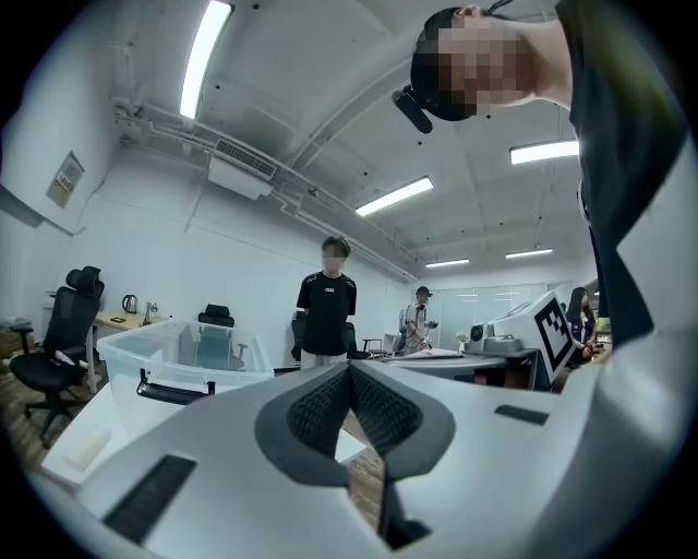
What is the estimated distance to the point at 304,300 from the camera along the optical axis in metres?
1.359

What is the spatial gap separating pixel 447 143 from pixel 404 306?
5161mm

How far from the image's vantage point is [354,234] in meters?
4.009

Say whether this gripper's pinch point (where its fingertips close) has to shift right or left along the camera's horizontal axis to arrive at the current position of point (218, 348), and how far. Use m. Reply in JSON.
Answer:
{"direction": "left", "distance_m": 0.707}

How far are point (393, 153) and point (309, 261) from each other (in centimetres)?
255.2

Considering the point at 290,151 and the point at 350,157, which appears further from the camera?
the point at 350,157

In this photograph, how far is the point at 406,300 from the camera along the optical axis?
602.2 cm

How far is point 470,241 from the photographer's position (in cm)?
404.7

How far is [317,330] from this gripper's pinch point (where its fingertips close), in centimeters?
125.0

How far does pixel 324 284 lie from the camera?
4.317 feet

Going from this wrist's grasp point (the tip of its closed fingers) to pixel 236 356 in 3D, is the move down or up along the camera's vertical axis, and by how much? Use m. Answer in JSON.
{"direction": "down", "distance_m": 0.367}

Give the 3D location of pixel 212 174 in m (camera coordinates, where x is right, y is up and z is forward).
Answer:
(-2.060, 1.586, 1.787)

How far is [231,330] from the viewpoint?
0.769 meters

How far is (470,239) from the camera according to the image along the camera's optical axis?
3.985m

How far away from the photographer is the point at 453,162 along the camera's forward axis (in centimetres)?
214.1

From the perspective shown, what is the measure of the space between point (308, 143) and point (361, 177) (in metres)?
1.304

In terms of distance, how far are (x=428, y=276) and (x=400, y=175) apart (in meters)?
4.049

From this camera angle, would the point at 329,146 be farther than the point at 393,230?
No

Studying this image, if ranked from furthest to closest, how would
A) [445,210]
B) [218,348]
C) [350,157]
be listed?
[445,210] > [350,157] > [218,348]

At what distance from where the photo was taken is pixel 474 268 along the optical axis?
4.688 metres

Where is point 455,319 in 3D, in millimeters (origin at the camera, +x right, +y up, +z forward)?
(3375, -1269, 4646)

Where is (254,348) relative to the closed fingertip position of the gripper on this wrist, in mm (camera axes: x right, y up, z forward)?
(-469, -284, 593)

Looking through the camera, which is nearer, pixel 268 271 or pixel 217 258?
pixel 217 258

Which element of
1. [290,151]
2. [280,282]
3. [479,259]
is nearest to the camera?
[290,151]

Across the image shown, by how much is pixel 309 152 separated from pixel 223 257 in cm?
216.0

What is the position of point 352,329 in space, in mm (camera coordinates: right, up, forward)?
(82, -1193, 3853)

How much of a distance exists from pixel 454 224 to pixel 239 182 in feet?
16.030
